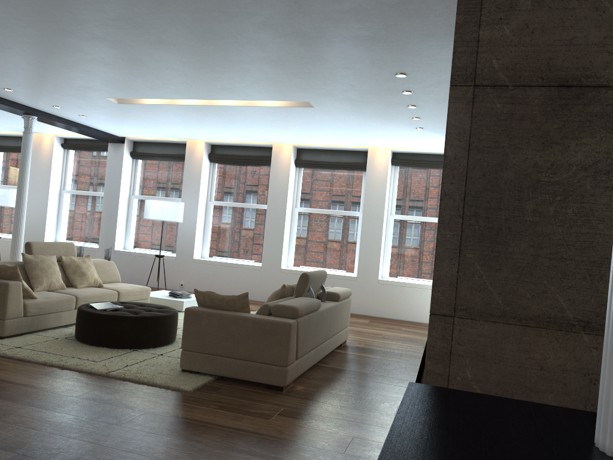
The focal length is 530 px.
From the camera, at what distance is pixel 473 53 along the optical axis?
2.32 meters

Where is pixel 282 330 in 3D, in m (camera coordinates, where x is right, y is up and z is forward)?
(-0.20, -0.84, 4.43)

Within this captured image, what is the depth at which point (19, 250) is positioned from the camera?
8.81 m

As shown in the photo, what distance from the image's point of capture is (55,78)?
6.67m

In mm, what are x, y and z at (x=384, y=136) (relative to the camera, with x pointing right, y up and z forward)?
(1236, 1473, 8400)

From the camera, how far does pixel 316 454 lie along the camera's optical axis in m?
3.22

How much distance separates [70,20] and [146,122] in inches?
176

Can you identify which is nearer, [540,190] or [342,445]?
[540,190]

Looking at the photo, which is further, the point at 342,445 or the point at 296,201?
the point at 296,201

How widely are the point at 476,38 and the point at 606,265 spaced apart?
1102 millimetres

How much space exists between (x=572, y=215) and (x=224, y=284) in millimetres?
8598

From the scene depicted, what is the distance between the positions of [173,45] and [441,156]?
19.0ft

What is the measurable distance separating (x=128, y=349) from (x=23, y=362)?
3.23 ft

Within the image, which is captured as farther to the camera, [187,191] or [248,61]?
[187,191]

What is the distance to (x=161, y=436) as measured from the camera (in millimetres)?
3271

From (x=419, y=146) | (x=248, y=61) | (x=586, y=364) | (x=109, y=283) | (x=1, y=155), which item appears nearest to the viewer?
(x=586, y=364)

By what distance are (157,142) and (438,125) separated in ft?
20.6

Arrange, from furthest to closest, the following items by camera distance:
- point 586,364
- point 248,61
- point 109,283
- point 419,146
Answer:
point 419,146
point 109,283
point 248,61
point 586,364

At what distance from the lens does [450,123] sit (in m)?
2.34

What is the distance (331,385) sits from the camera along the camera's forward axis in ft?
15.7

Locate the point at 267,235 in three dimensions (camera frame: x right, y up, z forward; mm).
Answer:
(-744, -97, 10074)

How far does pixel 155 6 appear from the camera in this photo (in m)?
4.15

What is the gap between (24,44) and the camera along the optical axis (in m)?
5.42
